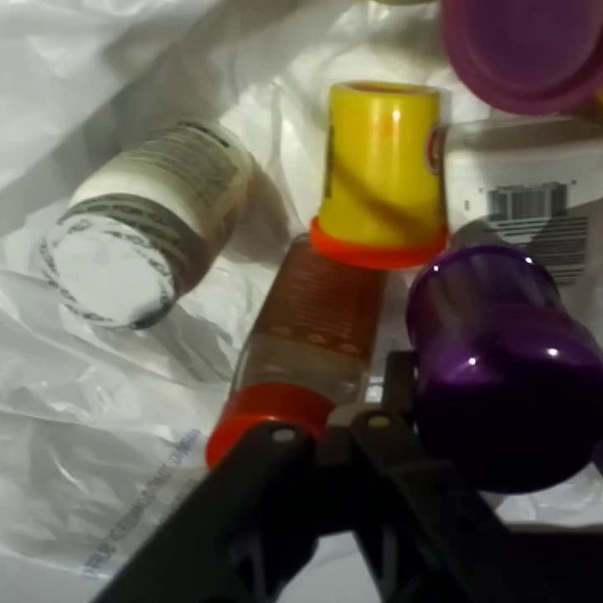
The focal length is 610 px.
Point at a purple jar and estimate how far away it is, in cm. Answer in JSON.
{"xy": [507, 377], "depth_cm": 12.5}
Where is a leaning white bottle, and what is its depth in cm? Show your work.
Location: (155, 219)
Opposite edges: (99, 168), (203, 278)
Size in pixels = sqrt((203 - 99)^2 + (278 - 168)^2) = 151 px
True size ≈ 4.5 cm
Distance = focal length * true size / size in pixels = 610 * 4.5 / 151 = 18.2 cm
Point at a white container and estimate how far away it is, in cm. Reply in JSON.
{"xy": [528, 171], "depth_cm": 20.3}
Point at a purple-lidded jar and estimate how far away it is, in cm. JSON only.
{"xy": [532, 42], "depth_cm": 16.9}
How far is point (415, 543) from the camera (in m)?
0.09
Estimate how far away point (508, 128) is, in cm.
21.0
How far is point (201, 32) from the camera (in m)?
0.22
